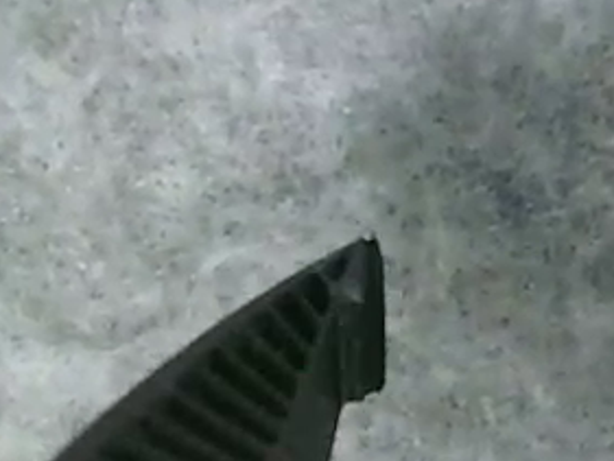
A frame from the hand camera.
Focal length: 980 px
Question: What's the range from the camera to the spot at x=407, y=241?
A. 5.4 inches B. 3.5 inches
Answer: A

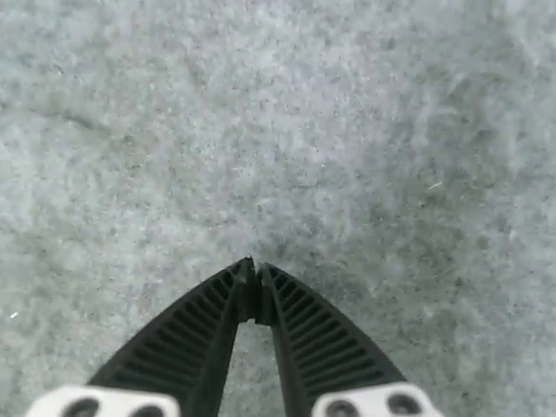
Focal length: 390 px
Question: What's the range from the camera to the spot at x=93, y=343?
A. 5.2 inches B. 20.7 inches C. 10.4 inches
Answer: A

